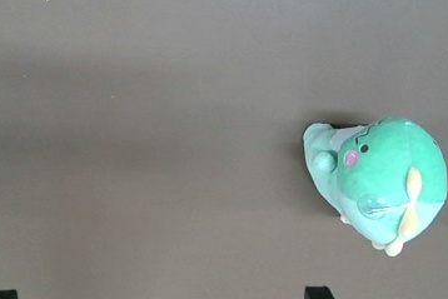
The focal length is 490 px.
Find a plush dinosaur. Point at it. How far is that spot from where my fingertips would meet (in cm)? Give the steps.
Where the fingertips would meet: pixel (162, 297), depth: about 16.4 cm
Plush dinosaur: pixel (379, 172), depth: about 44.5 cm
Forward = object depth - fingertip depth = 44.5 - 16.4 = 28.1 cm
Right of the fingertips: about 18.1 cm
Down from the fingertips: about -1.3 cm
Straight-line distance = sqrt(forward^2 + right^2 + down^2) = sqrt(28.1^2 + 18.1^2 + (-1.3)^2) = 33.5 cm
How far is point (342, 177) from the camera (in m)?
0.48
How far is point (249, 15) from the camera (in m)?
0.58
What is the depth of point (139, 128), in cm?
61.0
